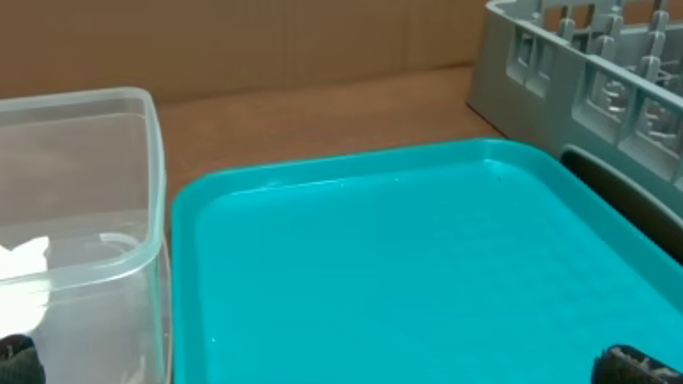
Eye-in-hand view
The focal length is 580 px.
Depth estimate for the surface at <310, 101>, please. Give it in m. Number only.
0.601
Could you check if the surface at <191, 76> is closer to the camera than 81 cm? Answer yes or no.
Yes
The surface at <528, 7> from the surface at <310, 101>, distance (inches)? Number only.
9.4
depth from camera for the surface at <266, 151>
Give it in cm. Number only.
51.1
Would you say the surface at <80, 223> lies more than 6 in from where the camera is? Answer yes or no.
Yes
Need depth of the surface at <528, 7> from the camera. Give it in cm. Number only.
57.2
